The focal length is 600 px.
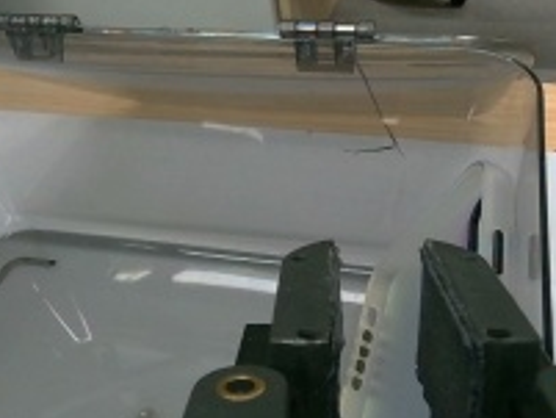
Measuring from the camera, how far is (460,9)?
5.576 ft

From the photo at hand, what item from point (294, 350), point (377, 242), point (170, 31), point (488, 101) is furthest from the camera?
point (377, 242)

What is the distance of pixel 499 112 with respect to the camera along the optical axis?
0.175 meters

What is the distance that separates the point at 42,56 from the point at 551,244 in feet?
0.684

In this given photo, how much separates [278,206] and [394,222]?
0.169 feet

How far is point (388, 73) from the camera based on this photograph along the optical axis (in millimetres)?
187

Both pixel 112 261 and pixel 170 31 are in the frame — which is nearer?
pixel 170 31

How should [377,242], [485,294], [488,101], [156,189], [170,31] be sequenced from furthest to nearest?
1. [156,189]
2. [377,242]
3. [170,31]
4. [488,101]
5. [485,294]

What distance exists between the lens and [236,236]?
0.270 m

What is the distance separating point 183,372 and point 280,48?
11.9cm

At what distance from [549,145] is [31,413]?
11.08 inches

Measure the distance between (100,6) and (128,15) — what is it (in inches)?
2.64

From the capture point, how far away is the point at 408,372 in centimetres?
20.6

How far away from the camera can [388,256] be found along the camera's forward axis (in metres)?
0.247

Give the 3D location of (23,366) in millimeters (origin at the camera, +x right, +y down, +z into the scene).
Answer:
(-96, 60, 233)

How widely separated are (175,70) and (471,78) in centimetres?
9.8

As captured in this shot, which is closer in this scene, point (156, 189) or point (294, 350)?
point (294, 350)

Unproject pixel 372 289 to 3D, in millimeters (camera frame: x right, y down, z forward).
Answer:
(38, 32, 237)

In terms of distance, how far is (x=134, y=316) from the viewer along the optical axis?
24.4 centimetres

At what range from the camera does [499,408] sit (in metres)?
0.072

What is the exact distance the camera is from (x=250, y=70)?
20.3 cm

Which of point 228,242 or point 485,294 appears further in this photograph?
point 228,242

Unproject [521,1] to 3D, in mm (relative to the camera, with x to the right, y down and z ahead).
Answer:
(691, -587, 1693)
